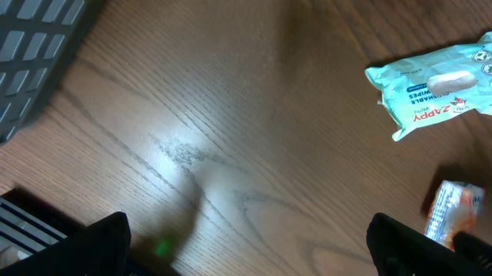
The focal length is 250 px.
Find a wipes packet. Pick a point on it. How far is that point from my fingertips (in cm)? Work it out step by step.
Where the fingertips would meet: at (245, 226), depth: about 9.5 cm
Wipes packet: at (434, 84), depth: about 23.9 cm
Forward = object depth - fingertip depth = 23.9 - 9.5 = 14.4 cm
Right of the fingertips: about 18.2 cm
Down from the fingertips: about -8.6 cm
Distance = sqrt(forward^2 + right^2 + down^2) = sqrt(14.4^2 + 18.2^2 + (-8.6)^2) = 24.7 cm
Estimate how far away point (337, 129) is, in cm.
28.8
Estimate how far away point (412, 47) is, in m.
0.262
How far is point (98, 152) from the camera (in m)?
0.301
